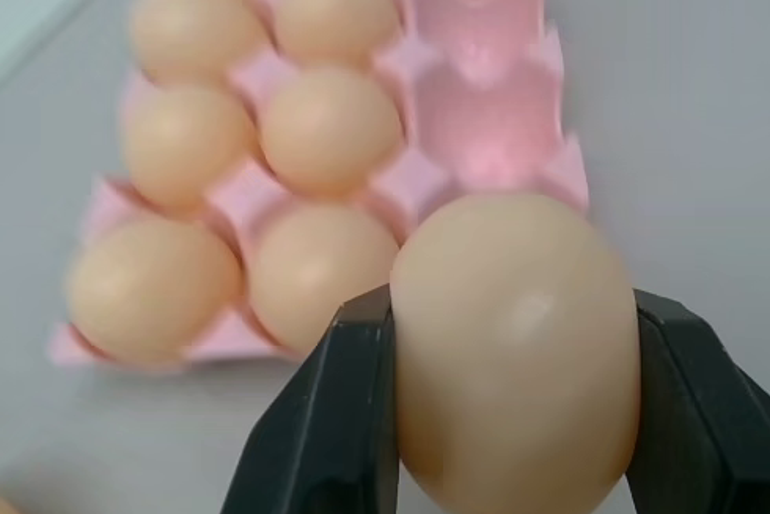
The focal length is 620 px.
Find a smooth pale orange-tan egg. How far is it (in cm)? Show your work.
Pixel: (322, 255)
Edges: (256, 316), (369, 216)
Apparent span = sqrt((369 - 256)^2 + (316 - 216)^2) = 151 px
Physical span: about 3.5 cm
Distance = focal length * physical span / apparent span = 620 * 3.5 / 151 = 14.4 cm
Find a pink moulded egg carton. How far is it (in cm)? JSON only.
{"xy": [472, 73], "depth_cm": 19.4}
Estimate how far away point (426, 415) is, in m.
0.08
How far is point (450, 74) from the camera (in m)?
0.19
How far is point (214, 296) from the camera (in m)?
0.15
